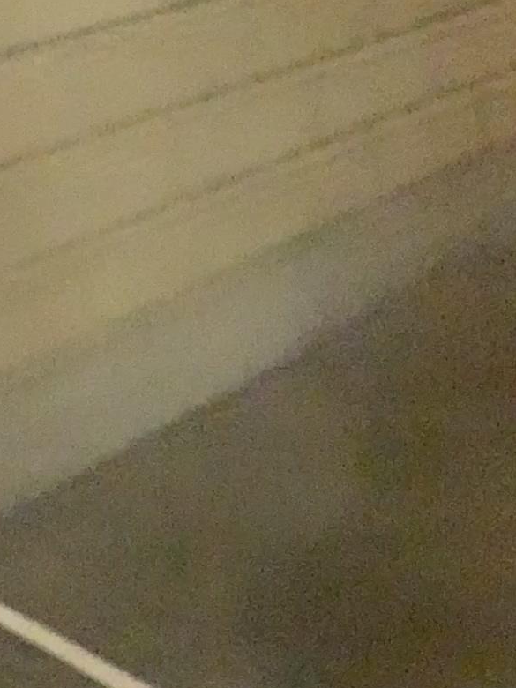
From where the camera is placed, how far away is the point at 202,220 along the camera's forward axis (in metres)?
4.13

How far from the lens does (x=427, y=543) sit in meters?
3.55

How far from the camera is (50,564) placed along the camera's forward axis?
11.5ft

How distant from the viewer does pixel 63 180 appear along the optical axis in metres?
3.64

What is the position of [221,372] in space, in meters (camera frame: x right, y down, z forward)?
(-0.11, 0.08, 4.34)

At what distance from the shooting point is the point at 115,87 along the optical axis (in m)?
3.71

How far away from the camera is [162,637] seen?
321 cm

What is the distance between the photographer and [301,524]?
12.0ft

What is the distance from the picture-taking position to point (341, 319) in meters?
4.73

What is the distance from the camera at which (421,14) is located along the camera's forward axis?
4747 millimetres
